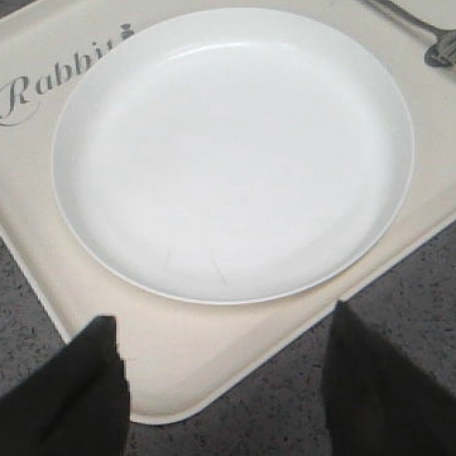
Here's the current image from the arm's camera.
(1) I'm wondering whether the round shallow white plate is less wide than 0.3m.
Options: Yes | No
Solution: Yes
